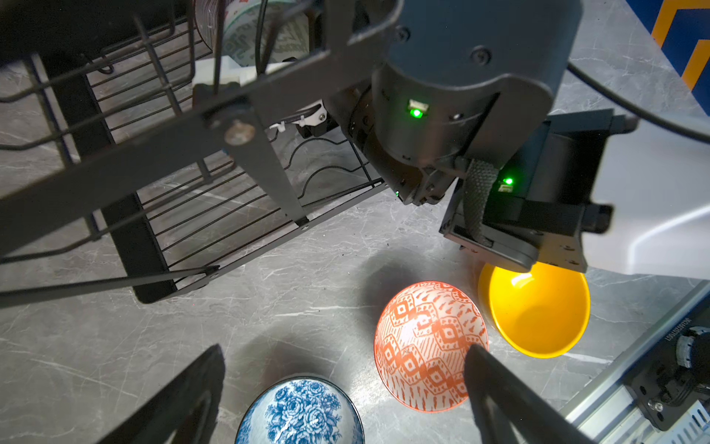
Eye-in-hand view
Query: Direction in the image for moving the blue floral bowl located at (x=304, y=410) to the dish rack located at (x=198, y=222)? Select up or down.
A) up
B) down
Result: A
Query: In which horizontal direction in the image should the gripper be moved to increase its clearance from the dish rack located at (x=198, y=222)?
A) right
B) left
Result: A
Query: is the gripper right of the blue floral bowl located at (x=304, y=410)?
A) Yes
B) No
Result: A
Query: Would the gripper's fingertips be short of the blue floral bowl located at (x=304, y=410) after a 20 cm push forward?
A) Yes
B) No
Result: B
